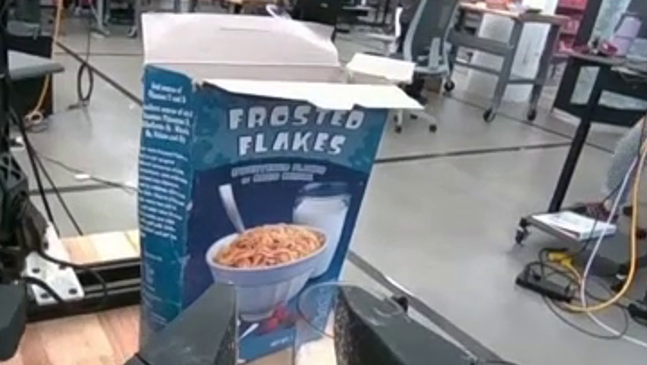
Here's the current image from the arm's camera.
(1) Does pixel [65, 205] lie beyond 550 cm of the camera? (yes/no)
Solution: no
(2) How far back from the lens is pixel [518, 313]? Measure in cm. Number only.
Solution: 270.8
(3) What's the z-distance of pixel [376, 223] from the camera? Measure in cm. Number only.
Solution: 338.3
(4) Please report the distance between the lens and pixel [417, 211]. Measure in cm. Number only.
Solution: 366.8
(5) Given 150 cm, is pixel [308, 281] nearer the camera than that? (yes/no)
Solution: yes
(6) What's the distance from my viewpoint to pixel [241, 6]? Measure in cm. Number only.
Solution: 505.5
